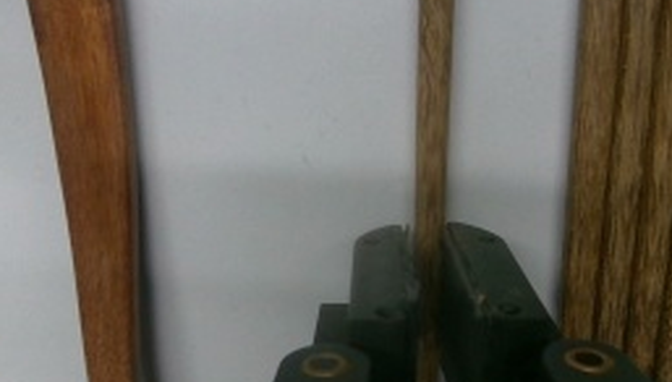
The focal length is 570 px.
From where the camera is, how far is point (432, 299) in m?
0.09

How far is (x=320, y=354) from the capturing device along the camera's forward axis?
0.07 meters

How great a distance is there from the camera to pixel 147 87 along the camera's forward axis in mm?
112

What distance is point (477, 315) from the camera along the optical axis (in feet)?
0.23

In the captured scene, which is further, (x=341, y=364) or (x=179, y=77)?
(x=179, y=77)

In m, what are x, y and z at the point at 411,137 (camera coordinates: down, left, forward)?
(-0.010, -0.014, 0.107)

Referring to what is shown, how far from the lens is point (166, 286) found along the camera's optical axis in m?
0.12

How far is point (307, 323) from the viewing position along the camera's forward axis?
11.3cm

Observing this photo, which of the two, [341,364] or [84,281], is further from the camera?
[84,281]

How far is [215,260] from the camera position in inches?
4.47

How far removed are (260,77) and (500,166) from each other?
0.05 m

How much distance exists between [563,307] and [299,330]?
0.05 meters

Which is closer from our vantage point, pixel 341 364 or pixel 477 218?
pixel 341 364

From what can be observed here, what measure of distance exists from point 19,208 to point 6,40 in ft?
0.11

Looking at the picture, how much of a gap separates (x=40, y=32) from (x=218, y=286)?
0.06 meters

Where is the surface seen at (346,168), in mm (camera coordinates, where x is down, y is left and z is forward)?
(-4, -2, 109)

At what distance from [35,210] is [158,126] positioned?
0.03 metres

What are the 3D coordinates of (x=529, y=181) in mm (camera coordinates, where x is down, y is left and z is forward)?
(-2, -36, 105)

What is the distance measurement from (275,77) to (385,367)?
0.06 meters

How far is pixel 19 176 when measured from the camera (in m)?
0.12

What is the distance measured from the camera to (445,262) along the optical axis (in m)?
0.09
